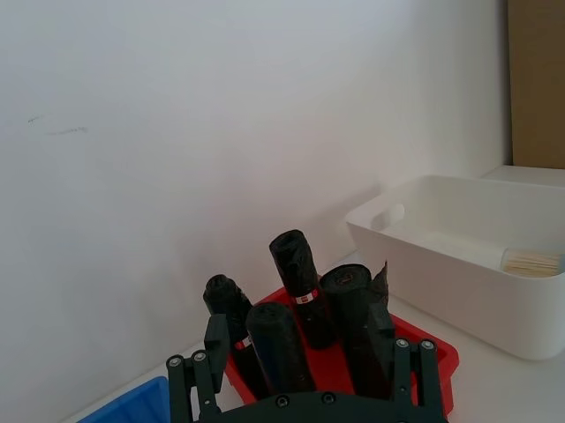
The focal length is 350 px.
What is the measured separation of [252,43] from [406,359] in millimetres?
472

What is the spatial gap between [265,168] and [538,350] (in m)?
0.40

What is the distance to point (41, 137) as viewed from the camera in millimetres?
403

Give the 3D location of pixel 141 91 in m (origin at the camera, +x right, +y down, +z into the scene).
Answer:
(-0.183, -0.149, 0.445)

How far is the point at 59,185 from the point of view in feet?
1.38

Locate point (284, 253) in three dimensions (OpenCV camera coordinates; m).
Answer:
(0.001, 0.053, 0.394)

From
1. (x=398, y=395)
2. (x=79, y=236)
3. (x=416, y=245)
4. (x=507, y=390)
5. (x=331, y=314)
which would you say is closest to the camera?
(x=398, y=395)

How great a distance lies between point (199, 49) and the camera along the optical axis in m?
0.47

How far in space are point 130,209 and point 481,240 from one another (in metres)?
0.53

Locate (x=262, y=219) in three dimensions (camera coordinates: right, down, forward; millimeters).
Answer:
(-34, 21, 561)

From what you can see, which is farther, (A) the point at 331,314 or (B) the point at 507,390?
(B) the point at 507,390

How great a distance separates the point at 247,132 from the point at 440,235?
1.234 feet

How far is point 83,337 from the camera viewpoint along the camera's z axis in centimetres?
46.1

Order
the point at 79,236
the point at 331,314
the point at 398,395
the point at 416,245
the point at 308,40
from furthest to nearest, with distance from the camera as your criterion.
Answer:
1. the point at 308,40
2. the point at 79,236
3. the point at 416,245
4. the point at 331,314
5. the point at 398,395

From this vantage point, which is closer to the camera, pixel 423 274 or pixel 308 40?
pixel 423 274

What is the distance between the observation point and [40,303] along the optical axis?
429 millimetres

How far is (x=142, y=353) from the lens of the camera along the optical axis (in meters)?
0.50

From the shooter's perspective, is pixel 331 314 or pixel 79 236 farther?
pixel 79 236

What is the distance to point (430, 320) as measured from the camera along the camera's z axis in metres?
0.44

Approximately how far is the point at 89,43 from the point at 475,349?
1.868 ft

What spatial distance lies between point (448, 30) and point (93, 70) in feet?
2.06

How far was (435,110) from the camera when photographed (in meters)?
0.69

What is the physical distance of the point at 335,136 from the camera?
0.60m
